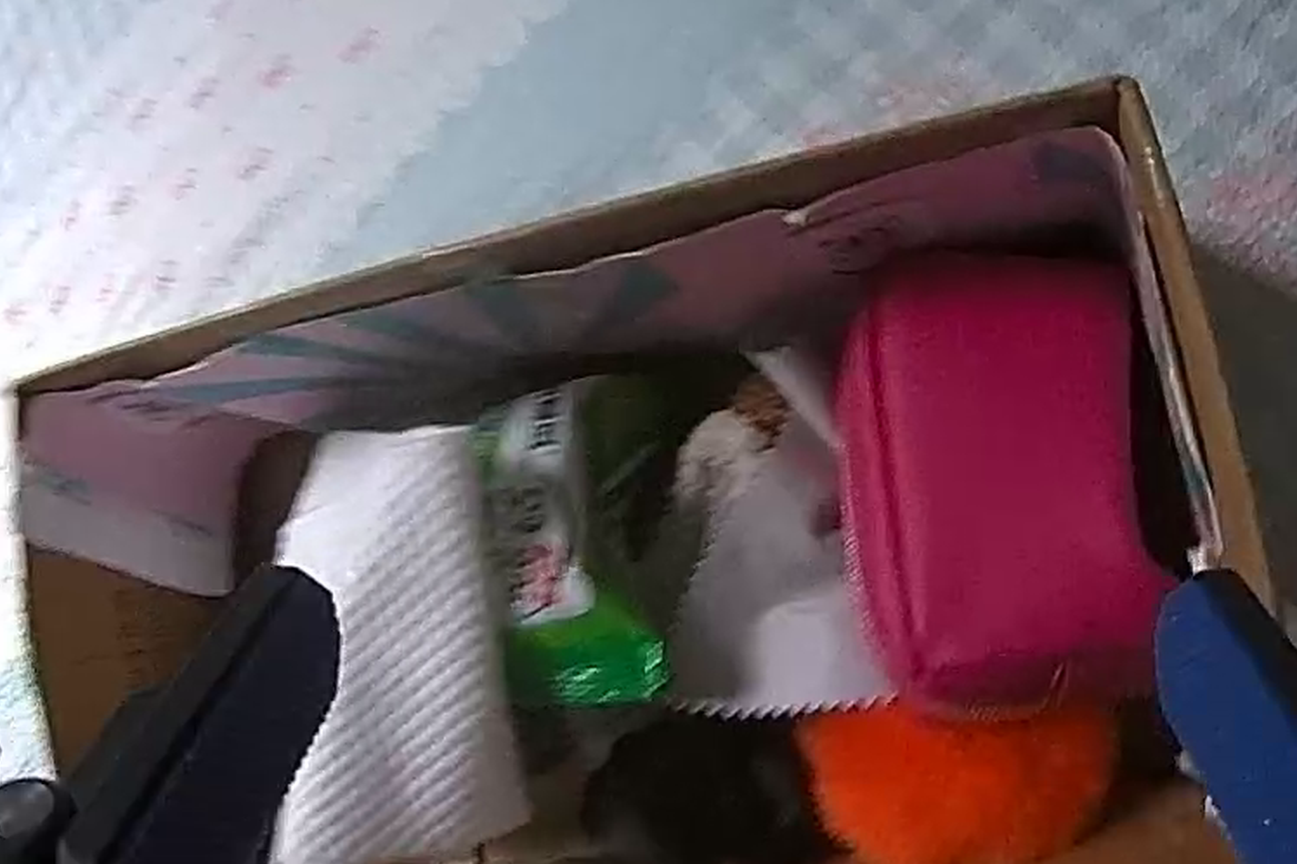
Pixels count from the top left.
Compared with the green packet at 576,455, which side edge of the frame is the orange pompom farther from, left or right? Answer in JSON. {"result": "left"}
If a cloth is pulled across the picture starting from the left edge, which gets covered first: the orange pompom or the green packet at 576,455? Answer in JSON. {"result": "the green packet"}
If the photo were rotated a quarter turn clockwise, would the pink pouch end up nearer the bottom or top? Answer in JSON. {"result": "bottom"}
